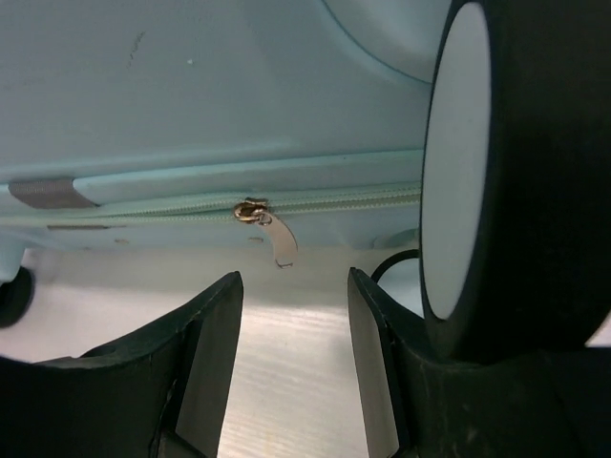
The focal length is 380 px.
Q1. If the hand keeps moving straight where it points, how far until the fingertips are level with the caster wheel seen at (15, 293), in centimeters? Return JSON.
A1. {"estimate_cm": 8.0}

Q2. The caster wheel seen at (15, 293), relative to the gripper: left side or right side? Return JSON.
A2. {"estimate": "left"}

